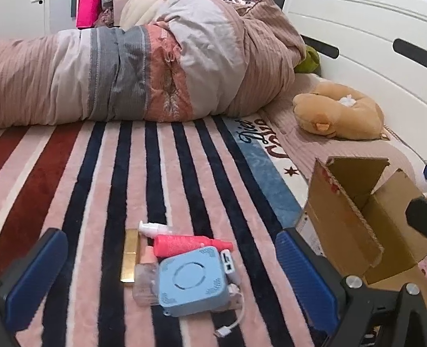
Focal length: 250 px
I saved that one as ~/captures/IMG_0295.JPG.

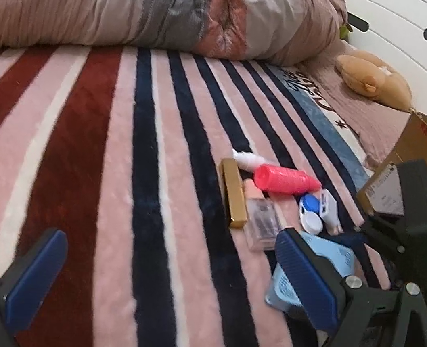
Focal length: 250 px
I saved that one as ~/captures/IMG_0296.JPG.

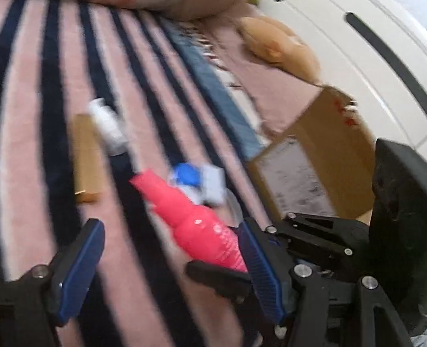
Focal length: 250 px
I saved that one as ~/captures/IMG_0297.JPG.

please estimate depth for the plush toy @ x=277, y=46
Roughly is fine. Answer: 524 mm.
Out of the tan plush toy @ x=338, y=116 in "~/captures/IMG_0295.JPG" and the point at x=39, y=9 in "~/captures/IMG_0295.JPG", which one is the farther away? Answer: The point at x=39, y=9 in "~/captures/IMG_0295.JPG".
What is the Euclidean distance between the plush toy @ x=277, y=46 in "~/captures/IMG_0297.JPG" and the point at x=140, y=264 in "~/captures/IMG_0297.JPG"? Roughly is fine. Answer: 548 mm.
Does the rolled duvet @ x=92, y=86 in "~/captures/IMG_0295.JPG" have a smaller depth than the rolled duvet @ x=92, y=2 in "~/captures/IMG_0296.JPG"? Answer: No.
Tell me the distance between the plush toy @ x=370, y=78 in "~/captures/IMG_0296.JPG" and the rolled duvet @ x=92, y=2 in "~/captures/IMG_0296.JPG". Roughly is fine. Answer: 661 mm.
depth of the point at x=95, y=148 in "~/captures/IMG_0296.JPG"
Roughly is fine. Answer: 265 mm.
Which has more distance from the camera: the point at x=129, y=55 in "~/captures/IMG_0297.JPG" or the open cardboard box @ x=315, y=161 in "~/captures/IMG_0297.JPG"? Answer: The point at x=129, y=55 in "~/captures/IMG_0297.JPG".
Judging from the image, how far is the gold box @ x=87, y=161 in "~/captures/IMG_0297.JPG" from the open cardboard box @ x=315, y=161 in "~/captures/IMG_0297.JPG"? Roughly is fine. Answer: 253 mm.
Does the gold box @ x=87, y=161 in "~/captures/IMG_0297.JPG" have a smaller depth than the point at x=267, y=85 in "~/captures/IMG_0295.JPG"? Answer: Yes.
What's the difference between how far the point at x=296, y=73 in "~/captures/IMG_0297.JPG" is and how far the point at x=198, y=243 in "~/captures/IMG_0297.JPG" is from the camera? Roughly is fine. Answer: 444 mm.
